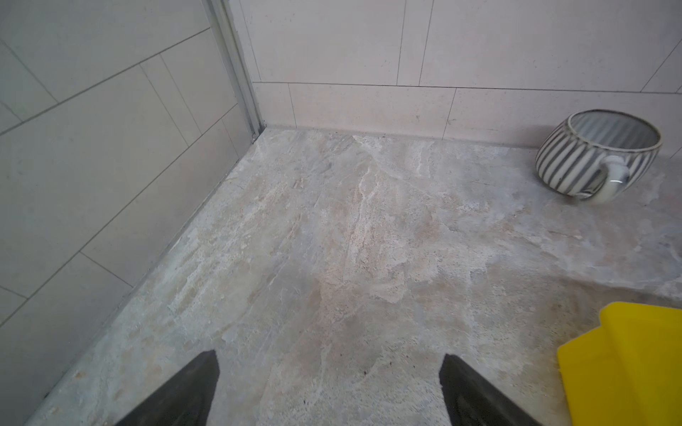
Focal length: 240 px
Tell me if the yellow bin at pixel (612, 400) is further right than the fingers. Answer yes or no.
yes
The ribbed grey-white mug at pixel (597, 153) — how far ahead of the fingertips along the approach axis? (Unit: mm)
199
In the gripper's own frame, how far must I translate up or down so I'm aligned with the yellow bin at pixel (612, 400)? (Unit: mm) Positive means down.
77
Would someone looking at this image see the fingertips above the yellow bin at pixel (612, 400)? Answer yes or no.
yes
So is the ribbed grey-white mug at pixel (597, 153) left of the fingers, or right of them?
right
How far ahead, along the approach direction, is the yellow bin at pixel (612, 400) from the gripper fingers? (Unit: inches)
0.9
